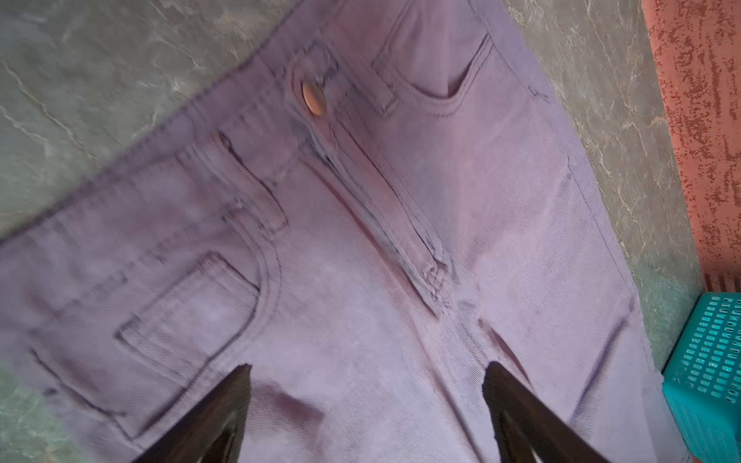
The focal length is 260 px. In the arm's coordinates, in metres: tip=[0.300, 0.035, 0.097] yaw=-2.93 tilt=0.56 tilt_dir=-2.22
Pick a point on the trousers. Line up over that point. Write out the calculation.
Trousers: at (353, 228)
Spot straight below the gripper: (312, 298)
Error right in the picture ≈ 0.029 m
Error up in the picture ≈ 0.042 m
Picture right, in the arm's axes = (cos(yaw), sin(yaw)) = (cos(-2.93), sin(-2.93)) = (-0.978, -0.210)
Picture up, in the arm's axes = (-sin(yaw), cos(yaw)) = (0.210, -0.978)
Move = error right * picture right + error up * picture up = 0.029 * (-0.978, -0.210) + 0.042 * (0.210, -0.978) = (-0.020, -0.047) m
Target = tip + move = (0.300, 0.035) + (-0.020, -0.047) = (0.280, -0.012) m
Length of the move = sqrt((-0.020)^2 + (-0.047)^2) = 0.051 m
Lined up already (within 0.02 m)? 0.051 >= 0.02, so no
